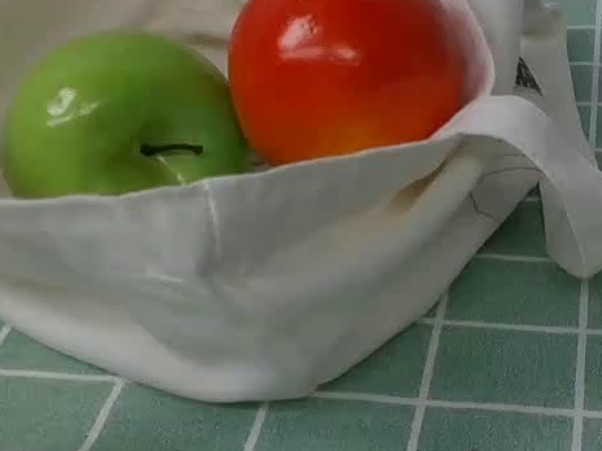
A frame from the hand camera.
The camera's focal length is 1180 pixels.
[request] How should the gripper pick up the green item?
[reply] Grip gently around its sides, avoiding the stem.
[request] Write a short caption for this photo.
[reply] Fruit in a white cloth bag
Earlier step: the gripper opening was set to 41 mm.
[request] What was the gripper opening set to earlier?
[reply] 41 mm
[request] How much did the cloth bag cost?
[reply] The photo can't show its price.
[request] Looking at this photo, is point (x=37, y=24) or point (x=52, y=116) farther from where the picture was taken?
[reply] point (x=37, y=24)
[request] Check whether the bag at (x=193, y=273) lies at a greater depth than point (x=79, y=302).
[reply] nope
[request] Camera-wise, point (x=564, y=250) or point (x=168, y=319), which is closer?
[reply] point (x=168, y=319)
